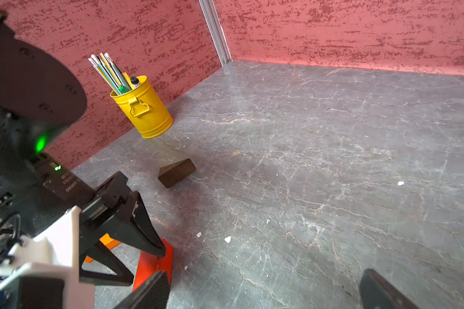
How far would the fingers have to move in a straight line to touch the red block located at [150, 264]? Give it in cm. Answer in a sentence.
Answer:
Measured at the fingertips, my distance to the red block located at [150, 264] is 20.8 centimeters.
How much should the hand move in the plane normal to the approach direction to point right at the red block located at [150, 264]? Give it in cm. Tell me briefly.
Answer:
You'd move 13.6 centimeters to the left and 11.6 centimeters down.
